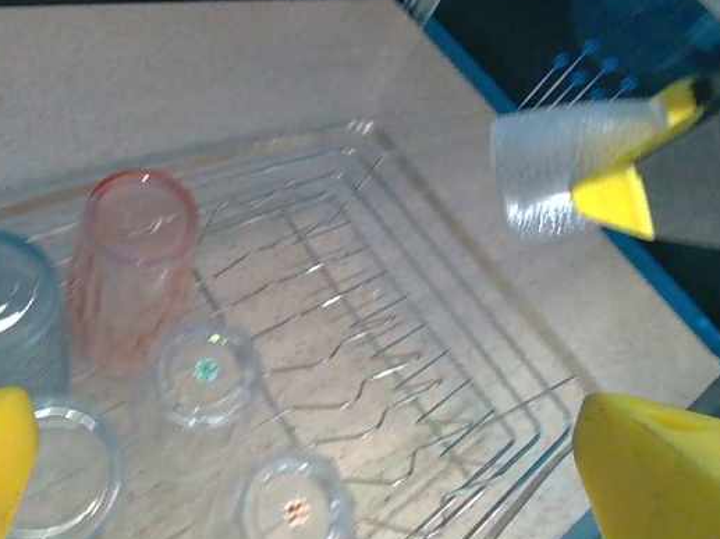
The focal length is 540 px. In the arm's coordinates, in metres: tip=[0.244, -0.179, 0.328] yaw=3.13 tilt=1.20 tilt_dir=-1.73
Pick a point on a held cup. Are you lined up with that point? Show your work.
Held cup: pixel (553, 167)
Going straight down, the gripper lands: below the picture
Gap right in the picture ≈ 0.151 m
Gap up in the picture ≈ 0.162 m
Picture right, in the arm's axes = (cos(yaw), sin(yaw)) = (cos(3.13), sin(3.13)) = (-1.000, 0.012)
Picture up, in the arm's axes = (-sin(yaw), cos(yaw)) = (-0.012, -1.000)
Move = gap right × picture right + gap up × picture up = 0.151 × (-1.000, 0.012) + 0.162 × (-0.012, -1.000) = (-0.153, -0.160) m
Target = tip + move = (0.244, -0.179) + (-0.153, -0.160) = (0.091, -0.339) m
Length of the move = √((-0.153)² + (-0.160)²) = 0.221 m
Lined up (within 0.02 m)? 0.221 ≥ 0.02, so no
